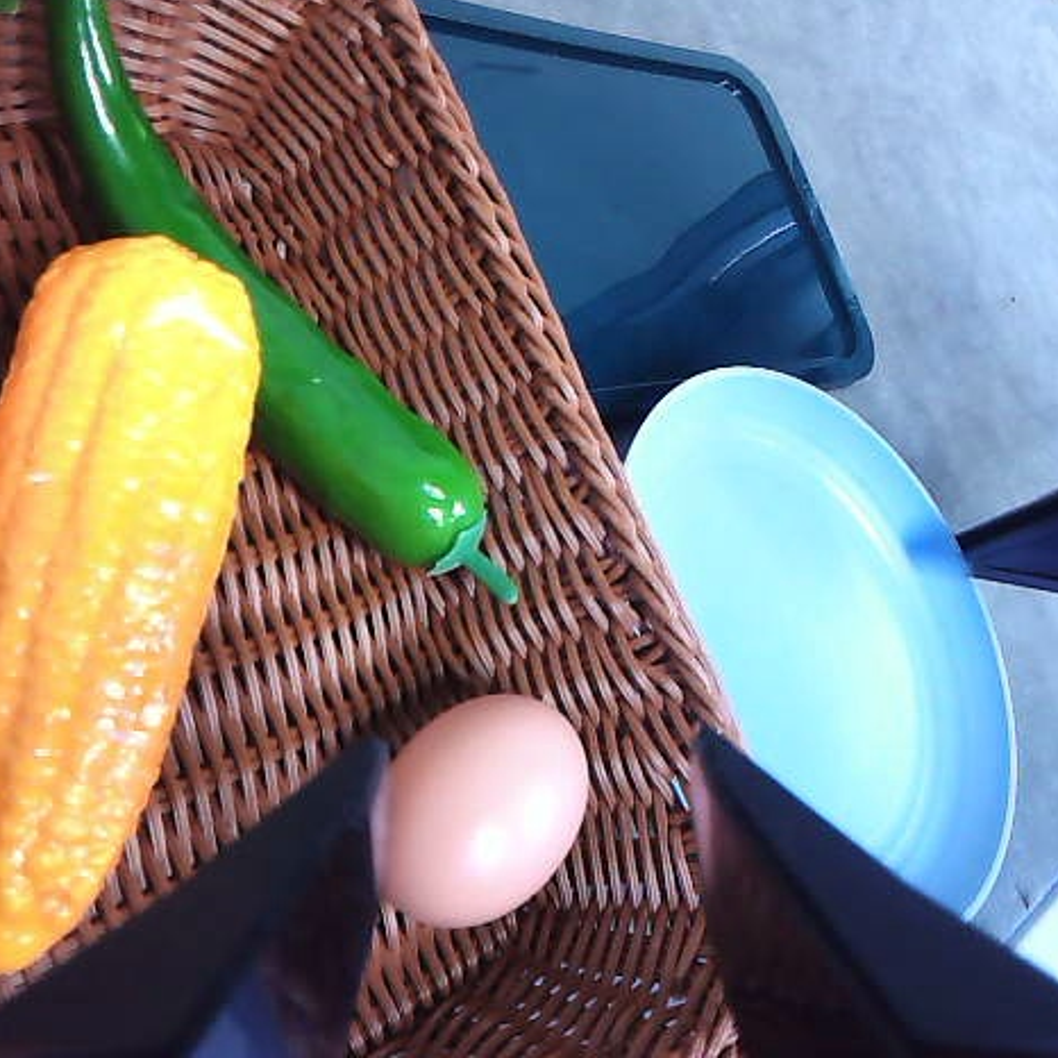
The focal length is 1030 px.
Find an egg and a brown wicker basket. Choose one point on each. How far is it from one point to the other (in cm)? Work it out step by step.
Egg: at (482, 809), depth ~ 21.9 cm
Brown wicker basket: at (294, 87), depth ~ 28.1 cm
Offset in the image plane ~ 18.7 cm
Depth offset = 28.1 - 21.9 = 6.2 cm
Distance = sqrt(offset in the image plane**2 + depth offset**2) = sqrt(18.7**2 + 6.2**2) = 19.7 cm
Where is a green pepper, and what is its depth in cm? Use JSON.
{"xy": [375, 466], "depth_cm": 24.3}
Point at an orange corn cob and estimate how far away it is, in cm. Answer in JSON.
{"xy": [94, 541], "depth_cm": 18.4}
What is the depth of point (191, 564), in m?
0.196
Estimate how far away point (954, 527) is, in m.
0.479
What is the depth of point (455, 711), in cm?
24.0
